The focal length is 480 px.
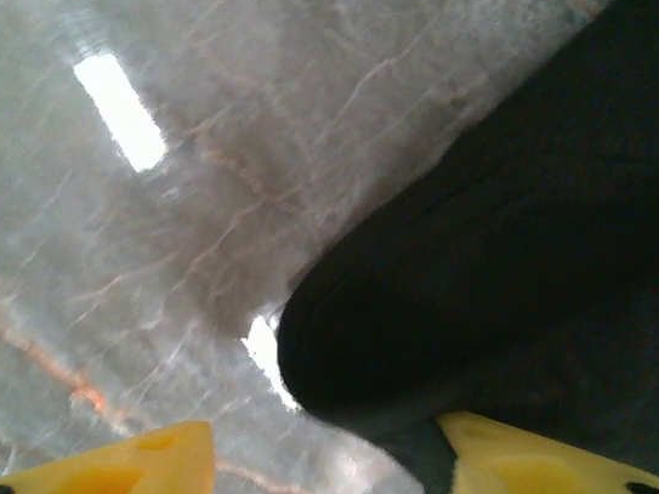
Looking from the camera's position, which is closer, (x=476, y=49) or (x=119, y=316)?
(x=476, y=49)

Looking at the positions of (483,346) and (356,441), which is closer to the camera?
(483,346)

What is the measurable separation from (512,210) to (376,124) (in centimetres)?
2.7

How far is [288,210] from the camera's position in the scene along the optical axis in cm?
8.8

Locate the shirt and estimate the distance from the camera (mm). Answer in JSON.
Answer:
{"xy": [509, 266], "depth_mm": 85}

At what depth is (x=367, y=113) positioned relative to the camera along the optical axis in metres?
0.08

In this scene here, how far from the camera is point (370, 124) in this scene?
80mm

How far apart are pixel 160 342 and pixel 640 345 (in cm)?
9.6

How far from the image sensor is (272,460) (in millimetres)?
124

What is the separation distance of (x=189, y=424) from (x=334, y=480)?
0.06 metres

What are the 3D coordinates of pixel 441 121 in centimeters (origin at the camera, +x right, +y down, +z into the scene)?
(1.8, -2.1, 8.0)

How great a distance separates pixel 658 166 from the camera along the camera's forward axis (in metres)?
0.08

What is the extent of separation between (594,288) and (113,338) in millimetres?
98

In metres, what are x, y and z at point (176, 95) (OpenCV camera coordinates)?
(-0.025, -0.025, 0.078)

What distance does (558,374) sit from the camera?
0.09m

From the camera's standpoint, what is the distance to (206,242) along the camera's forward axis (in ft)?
0.30

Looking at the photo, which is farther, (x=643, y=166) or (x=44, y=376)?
(x=44, y=376)

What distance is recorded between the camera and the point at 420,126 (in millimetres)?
80
